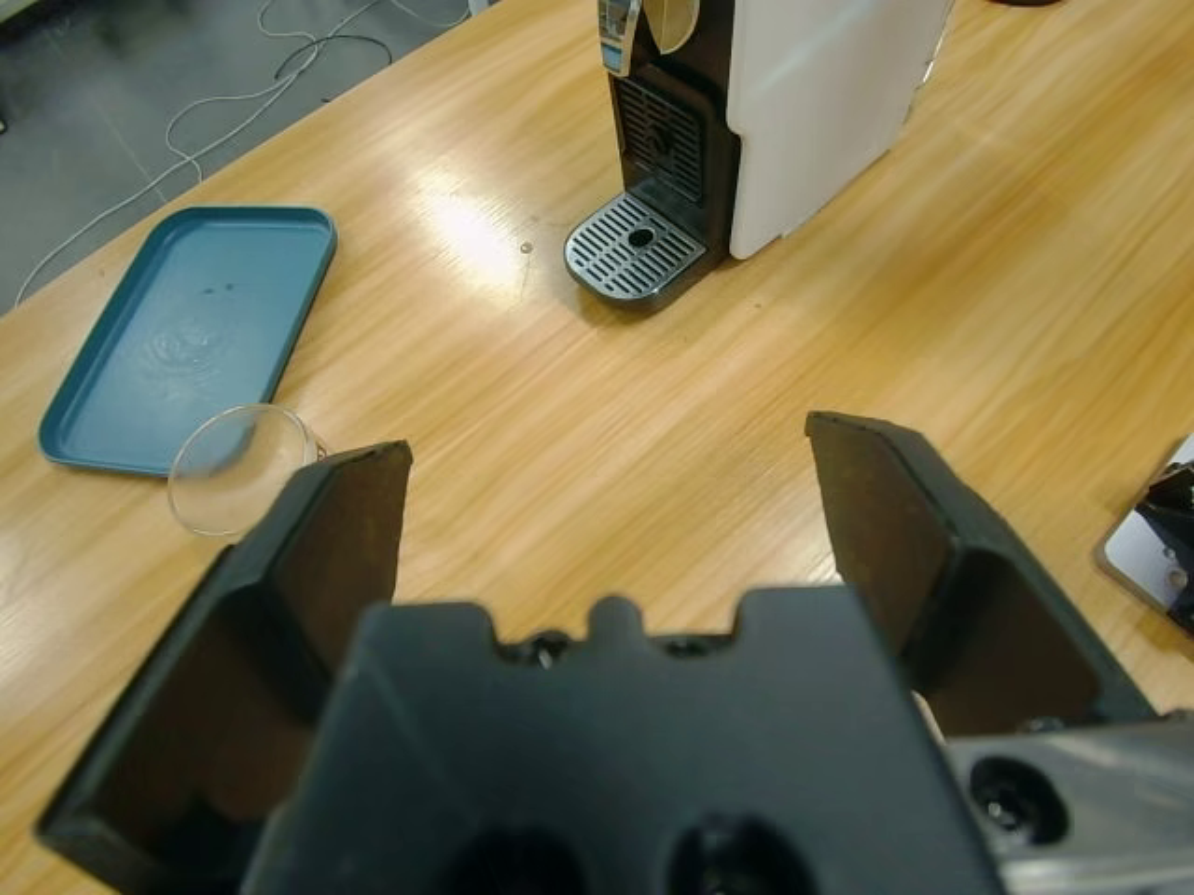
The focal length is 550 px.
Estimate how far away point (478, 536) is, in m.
0.337
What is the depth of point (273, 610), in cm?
7.8
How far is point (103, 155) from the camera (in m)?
1.799
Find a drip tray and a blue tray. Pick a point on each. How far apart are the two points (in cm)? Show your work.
Drip tray: at (624, 252), depth ≈ 38.3 cm
Blue tray: at (193, 336), depth ≈ 41.8 cm
Difference in the image plane ≈ 32.9 cm
Depth difference = 41.8 − 38.3 = 3.5 cm
Distance = √(difference in the image plane² + depth difference²) = √(32.9² + 3.5²) = 33.1 cm
